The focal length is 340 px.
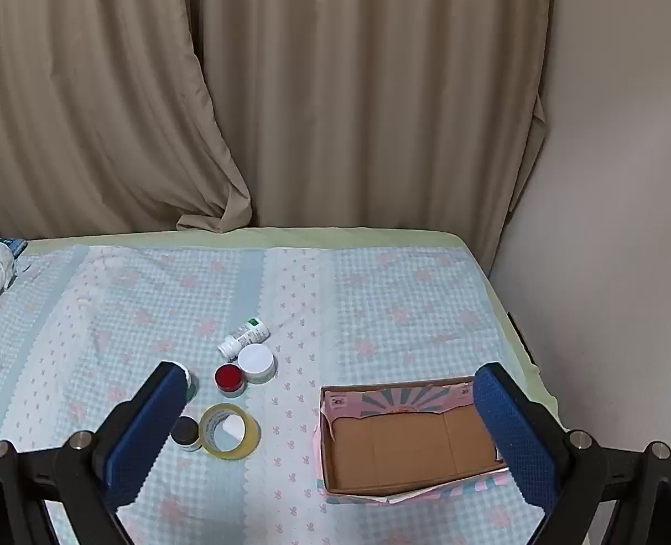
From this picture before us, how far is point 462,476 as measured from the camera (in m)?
0.373

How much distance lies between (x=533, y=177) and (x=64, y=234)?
155.4cm

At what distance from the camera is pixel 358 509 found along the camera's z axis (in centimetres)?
41.5

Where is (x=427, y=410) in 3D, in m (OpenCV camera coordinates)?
(0.159, 0.237, 0.532)

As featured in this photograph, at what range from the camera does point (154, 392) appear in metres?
0.083

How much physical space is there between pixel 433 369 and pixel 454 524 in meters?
0.302

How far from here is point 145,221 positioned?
984 millimetres

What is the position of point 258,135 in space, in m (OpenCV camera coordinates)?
(-0.206, -0.369, 0.847)

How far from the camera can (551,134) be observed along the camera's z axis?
0.713 meters

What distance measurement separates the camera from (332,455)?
0.481 meters

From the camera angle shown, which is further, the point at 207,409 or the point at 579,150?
the point at 579,150

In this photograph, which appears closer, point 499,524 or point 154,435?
point 154,435

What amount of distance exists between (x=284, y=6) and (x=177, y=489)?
100.5 centimetres

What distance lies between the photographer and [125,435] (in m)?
0.065

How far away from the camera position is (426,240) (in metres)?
0.936

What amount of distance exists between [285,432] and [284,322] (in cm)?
24.2

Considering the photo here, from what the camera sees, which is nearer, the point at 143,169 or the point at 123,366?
the point at 123,366
